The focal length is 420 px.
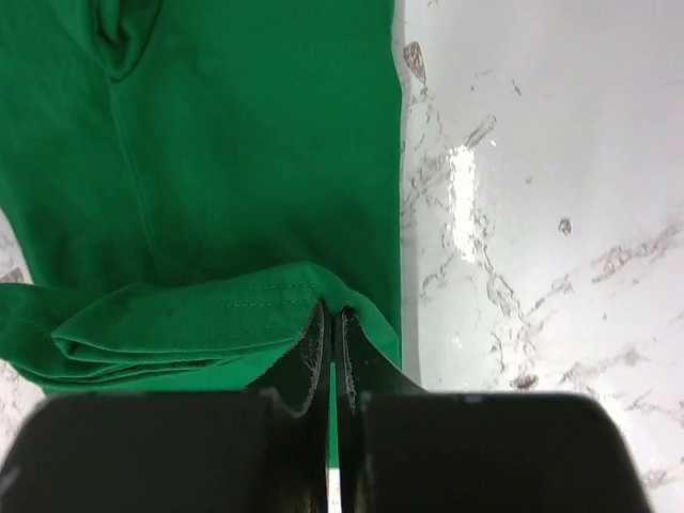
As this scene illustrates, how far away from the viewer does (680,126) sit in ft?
0.526

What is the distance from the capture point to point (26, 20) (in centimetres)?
16.7

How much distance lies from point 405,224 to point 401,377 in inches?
4.42

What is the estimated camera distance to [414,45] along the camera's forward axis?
161 millimetres

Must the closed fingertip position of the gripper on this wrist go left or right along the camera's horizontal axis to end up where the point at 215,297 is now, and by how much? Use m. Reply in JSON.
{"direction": "left", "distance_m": 0.047}

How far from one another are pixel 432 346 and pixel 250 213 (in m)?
0.111

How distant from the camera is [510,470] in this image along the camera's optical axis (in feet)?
0.099

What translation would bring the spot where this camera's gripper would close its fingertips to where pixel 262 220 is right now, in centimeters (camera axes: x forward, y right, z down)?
(3.8, -3.3, -3.7)

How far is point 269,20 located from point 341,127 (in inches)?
1.86

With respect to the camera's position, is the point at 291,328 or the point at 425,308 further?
the point at 425,308

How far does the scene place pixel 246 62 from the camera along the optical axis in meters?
0.162

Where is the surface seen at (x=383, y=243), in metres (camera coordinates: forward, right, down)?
(0.187, 0.019, -0.006)

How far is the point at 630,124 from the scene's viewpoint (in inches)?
6.38

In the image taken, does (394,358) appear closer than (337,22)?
No

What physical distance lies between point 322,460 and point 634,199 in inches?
6.99

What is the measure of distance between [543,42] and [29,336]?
0.747 ft

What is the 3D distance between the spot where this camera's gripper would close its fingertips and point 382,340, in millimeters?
48

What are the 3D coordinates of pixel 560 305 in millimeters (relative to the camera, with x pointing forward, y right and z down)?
(194, 103, 22)

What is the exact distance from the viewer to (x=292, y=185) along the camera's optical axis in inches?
7.10

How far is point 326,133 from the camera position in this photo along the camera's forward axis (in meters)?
0.171

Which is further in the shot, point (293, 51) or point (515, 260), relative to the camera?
point (515, 260)

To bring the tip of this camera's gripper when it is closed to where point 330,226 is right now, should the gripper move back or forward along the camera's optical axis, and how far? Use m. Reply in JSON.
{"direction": "forward", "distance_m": 0.037}

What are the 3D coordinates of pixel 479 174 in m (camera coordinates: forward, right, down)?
(0.176, 0.059, -0.035)

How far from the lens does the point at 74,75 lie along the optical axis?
6.71 inches

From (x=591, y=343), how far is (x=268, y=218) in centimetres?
16.5
